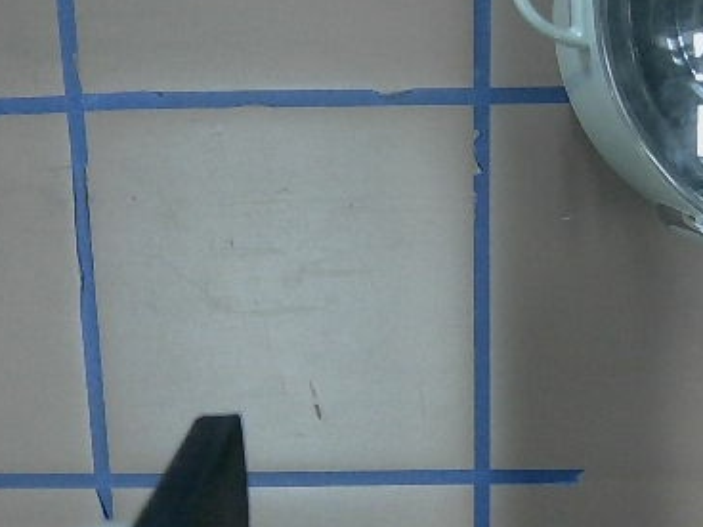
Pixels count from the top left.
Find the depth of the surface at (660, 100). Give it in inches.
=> 17.7 inches.
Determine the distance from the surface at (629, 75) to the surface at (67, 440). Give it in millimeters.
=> approx 408 millimeters
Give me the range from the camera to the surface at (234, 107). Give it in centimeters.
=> The surface at (234, 107) sits about 52.8 centimeters away.
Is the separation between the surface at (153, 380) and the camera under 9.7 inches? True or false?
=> False
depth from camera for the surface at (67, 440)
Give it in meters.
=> The depth is 0.584 meters.
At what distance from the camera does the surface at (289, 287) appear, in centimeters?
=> Approximately 54.8 centimeters.
